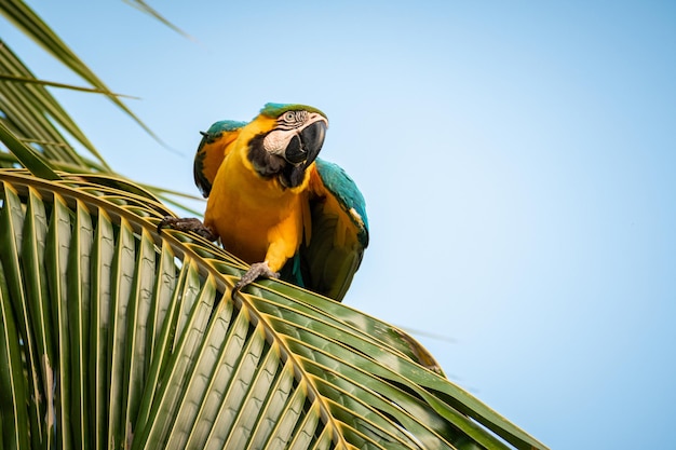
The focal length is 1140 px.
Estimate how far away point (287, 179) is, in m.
1.602
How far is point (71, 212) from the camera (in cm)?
117.1
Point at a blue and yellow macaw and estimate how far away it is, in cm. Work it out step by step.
Location: (280, 201)
Opposite edges: (219, 123), (347, 289)
Apparent span = √((347 - 219)² + (289 - 123)²) = 210 px
Actual span ≈ 30.0 cm
Distance = focal length · actual span / apparent span = 1140 · 30.0 / 210 = 162.9 cm
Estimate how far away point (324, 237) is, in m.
1.713
